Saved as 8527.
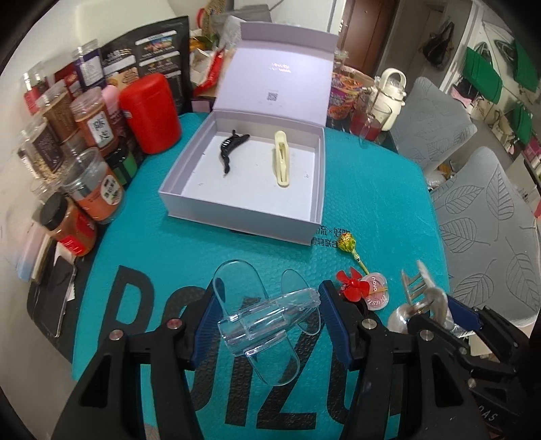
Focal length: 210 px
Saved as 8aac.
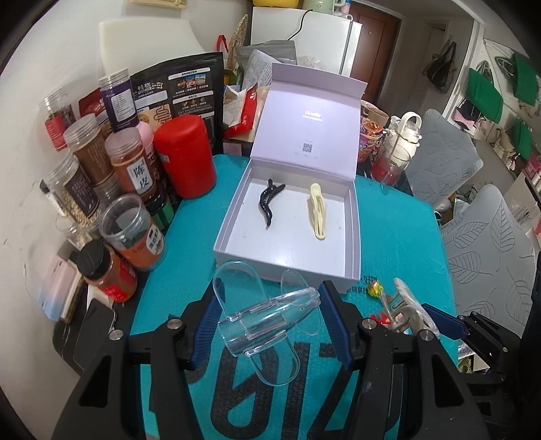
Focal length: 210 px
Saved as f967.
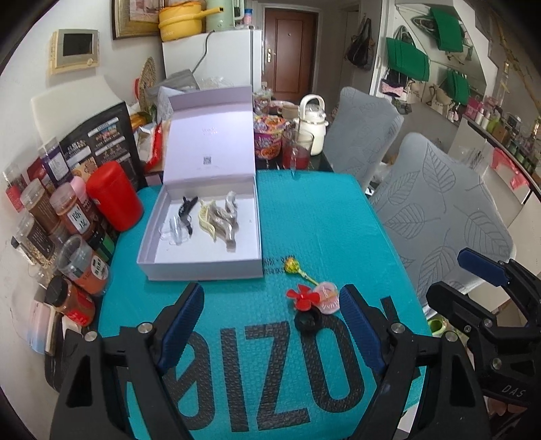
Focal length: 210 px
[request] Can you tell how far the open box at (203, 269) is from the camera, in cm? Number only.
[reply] 32.7
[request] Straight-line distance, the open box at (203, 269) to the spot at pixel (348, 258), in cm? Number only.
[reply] 27.0
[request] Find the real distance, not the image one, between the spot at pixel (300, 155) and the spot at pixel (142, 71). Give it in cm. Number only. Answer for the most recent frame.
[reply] 57.9
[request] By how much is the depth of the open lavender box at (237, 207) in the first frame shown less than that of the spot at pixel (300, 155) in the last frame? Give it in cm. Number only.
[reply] 27.0
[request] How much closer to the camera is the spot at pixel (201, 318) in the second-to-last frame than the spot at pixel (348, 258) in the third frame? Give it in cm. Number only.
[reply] 30.4
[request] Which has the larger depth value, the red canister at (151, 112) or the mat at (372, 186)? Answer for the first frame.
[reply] mat
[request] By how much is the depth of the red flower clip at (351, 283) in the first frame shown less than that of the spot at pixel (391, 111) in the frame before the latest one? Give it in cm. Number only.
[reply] 225.4
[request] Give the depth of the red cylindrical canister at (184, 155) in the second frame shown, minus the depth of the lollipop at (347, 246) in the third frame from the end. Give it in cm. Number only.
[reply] 4.6
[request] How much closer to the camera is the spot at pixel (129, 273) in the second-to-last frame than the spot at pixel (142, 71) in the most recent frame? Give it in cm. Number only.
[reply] 14.0
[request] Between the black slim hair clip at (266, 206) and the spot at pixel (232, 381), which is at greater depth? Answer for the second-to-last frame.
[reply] black slim hair clip at (266, 206)
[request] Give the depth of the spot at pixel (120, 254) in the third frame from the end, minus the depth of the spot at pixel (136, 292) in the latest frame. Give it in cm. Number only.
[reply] -6.6
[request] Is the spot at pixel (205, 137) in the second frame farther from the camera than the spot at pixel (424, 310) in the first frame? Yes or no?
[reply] Yes
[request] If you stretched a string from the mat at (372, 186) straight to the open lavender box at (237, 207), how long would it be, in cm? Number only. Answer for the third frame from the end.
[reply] 27.2
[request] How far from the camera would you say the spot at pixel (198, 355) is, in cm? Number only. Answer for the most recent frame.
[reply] 26.4
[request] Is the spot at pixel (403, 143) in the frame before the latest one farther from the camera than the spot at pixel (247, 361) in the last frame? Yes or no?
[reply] Yes
